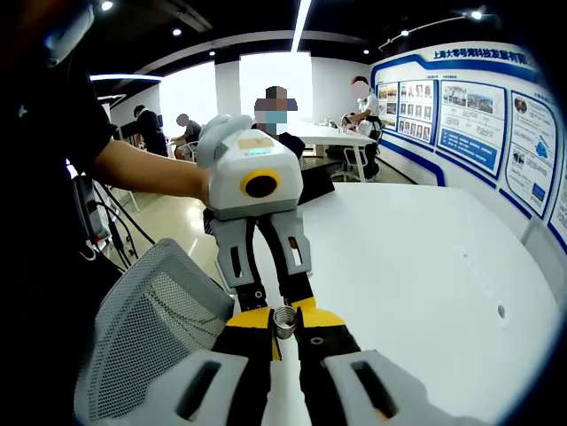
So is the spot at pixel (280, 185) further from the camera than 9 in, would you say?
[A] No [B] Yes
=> A
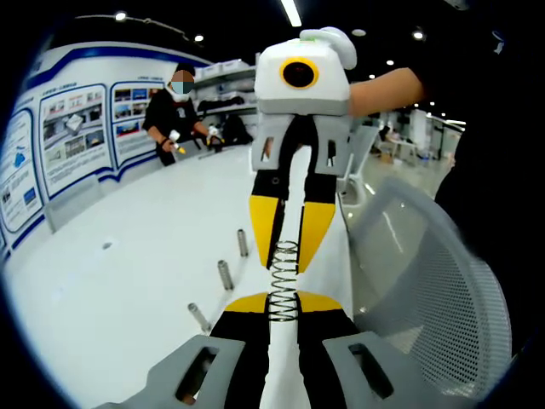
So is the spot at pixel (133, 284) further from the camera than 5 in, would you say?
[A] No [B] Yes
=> B
